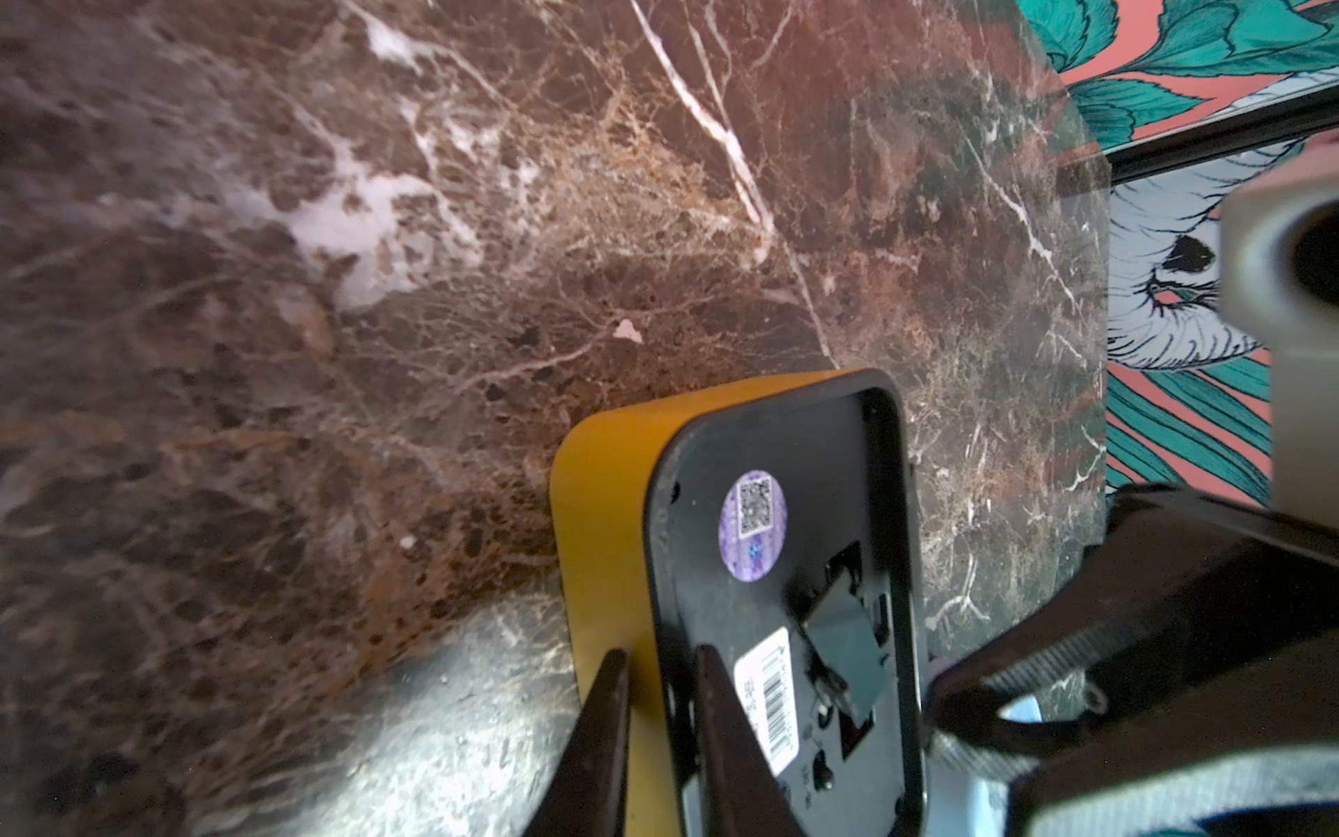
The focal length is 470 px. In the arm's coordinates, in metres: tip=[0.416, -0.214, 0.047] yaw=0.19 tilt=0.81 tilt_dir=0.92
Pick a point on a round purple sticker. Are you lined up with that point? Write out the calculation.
Round purple sticker: pixel (750, 530)
Going straight down, the gripper lands at: (658, 671)
Offset right in the image ≈ 0.023 m
Offset up in the image ≈ 0.024 m
Image right, in the arm's axes = (cos(yaw), sin(yaw)) = (cos(0.19), sin(0.19)) = (0.982, 0.189)
Image up, in the arm's axes = (-sin(yaw), cos(yaw)) = (-0.189, 0.982)
Move = offset right * image right + offset up * image up = 0.023 * (0.982, 0.189) + 0.024 * (-0.189, 0.982) = (0.018, 0.028) m
Target = tip + move = (0.416, -0.214) + (0.018, 0.028) = (0.434, -0.186) m
Distance to move = sqrt(0.018^2 + 0.028^2) = 0.033 m
Lined up (within 0.02 m)? 0.033 >= 0.02, so no
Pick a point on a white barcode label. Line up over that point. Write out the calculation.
White barcode label: pixel (764, 687)
Going straight down, the gripper lands at: (658, 671)
Offset right in the image ≈ 0.029 m
Offset up in the image ≈ -0.011 m
Image right, in the arm's axes = (cos(yaw), sin(yaw)) = (cos(0.19), sin(0.19)) = (0.982, 0.189)
Image up, in the arm's axes = (-sin(yaw), cos(yaw)) = (-0.189, 0.982)
Move = offset right * image right + offset up * image up = 0.029 * (0.982, 0.189) + (-0.011) * (-0.189, 0.982) = (0.031, -0.005) m
Target = tip + move = (0.416, -0.214) + (0.031, -0.005) = (0.447, -0.219) m
Distance to move = sqrt(0.031^2 + (-0.005)^2) = 0.031 m
Lined up before moving (within 0.02 m)? 0.031 >= 0.02, so no
